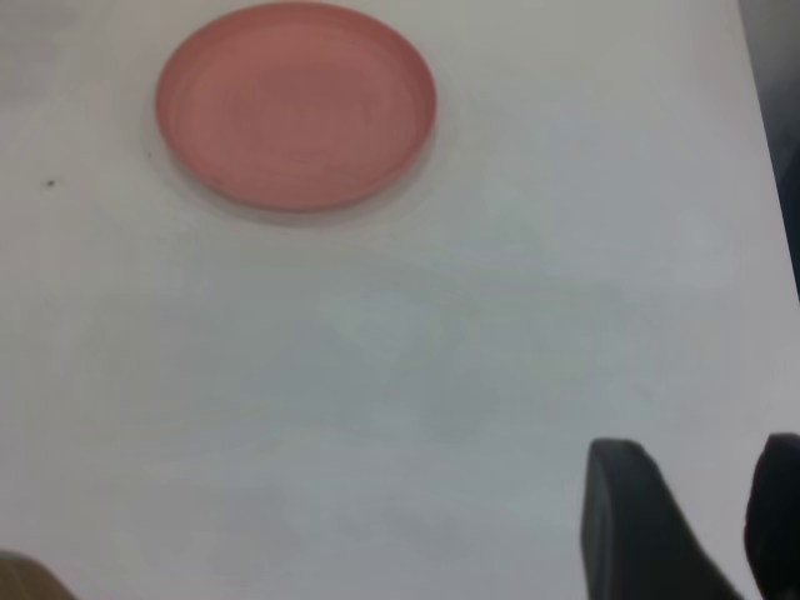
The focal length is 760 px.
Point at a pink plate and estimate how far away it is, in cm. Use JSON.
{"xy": [295, 105], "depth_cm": 57.3}
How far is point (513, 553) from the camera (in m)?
0.419
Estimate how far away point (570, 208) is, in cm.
54.4
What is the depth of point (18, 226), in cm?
51.0
